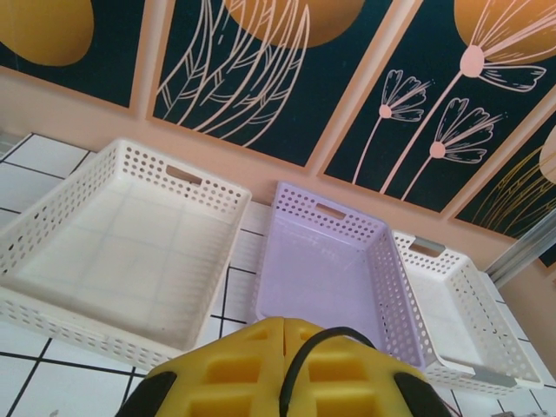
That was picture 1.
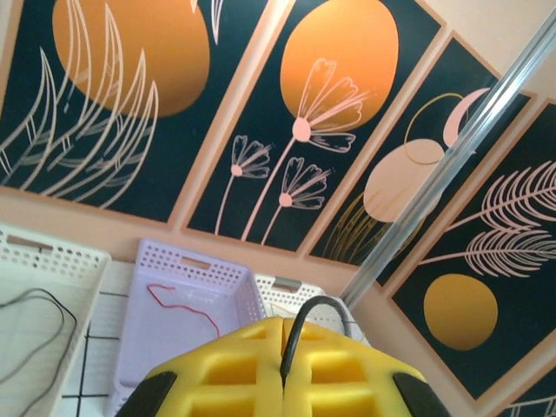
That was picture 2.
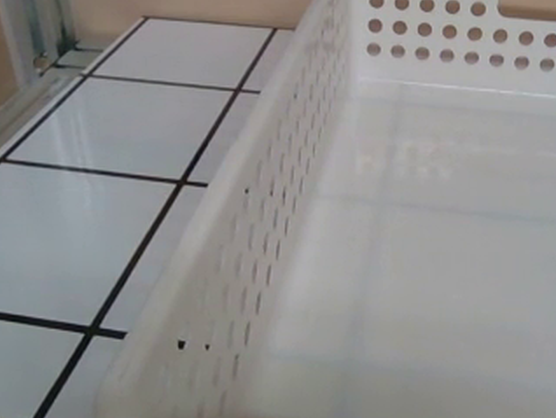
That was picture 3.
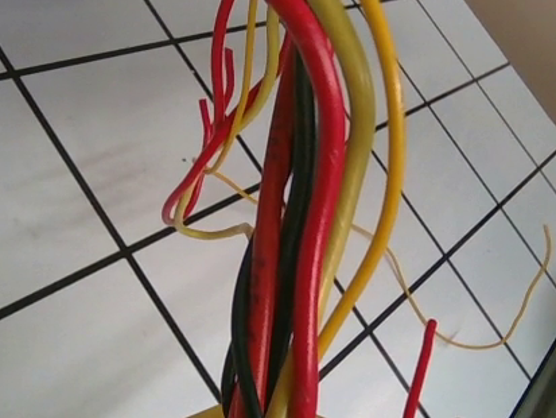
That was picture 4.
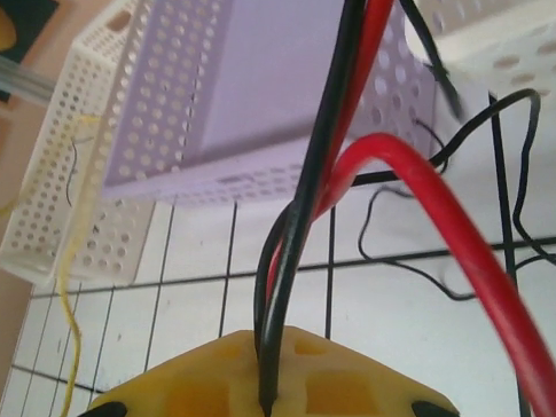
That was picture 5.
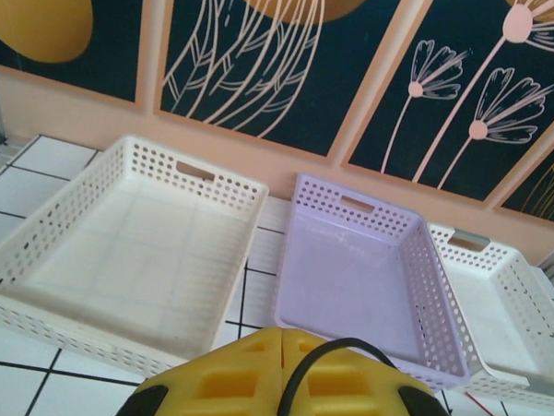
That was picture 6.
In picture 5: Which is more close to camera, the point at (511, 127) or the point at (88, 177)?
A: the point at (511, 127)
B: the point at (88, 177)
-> A
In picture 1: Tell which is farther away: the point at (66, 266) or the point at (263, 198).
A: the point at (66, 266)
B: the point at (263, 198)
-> B
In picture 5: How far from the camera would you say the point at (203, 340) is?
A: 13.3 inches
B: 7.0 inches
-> A
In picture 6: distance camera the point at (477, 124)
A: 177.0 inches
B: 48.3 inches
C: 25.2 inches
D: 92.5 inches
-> C
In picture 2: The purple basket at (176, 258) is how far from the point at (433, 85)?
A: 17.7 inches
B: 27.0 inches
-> B
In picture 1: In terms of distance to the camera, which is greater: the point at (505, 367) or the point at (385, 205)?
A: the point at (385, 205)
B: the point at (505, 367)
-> A
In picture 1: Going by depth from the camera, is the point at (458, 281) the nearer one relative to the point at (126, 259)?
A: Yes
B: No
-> B
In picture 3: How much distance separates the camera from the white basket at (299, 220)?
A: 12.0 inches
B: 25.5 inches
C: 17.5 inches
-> A
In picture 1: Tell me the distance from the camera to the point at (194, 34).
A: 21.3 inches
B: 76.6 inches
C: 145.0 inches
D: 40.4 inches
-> A
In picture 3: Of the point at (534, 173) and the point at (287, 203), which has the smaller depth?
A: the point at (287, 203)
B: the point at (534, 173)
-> A
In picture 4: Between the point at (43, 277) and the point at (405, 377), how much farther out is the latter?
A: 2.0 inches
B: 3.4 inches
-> B
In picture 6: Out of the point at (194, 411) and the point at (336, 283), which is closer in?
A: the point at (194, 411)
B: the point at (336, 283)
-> A
